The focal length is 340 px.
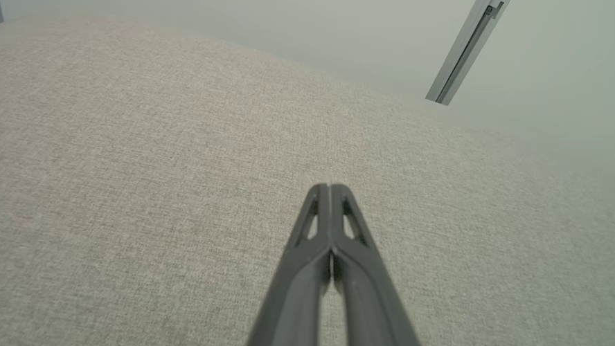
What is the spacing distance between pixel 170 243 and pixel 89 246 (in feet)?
0.12

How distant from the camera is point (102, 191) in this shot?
205 mm

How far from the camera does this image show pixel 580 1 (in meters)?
0.60

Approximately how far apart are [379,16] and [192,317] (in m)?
0.65

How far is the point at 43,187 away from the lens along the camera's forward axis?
19.9 centimetres

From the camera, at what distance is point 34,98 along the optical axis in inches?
10.00

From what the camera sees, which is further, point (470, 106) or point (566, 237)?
point (470, 106)

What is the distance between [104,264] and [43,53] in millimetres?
243

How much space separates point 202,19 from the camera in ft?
2.28

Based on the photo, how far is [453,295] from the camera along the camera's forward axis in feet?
0.69

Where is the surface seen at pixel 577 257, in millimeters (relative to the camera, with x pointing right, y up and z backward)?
(219, -70, -264)

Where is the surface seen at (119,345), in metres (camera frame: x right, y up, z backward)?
(-0.079, -0.073, -0.154)

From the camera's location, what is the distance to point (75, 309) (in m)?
0.16

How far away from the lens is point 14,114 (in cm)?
23.7

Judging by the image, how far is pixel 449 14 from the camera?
0.64 meters

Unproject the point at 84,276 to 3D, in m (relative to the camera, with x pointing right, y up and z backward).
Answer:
(-0.104, -0.048, -0.170)

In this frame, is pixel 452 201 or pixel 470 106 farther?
pixel 470 106

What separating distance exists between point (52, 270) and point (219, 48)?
31.6 cm

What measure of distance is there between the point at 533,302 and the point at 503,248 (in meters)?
0.04

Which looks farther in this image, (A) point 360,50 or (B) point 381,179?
(A) point 360,50

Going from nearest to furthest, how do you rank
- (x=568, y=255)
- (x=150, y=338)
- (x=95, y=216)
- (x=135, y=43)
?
(x=150, y=338) → (x=95, y=216) → (x=568, y=255) → (x=135, y=43)

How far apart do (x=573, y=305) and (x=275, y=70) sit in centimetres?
35.5

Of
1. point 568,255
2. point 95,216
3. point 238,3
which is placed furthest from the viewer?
point 238,3
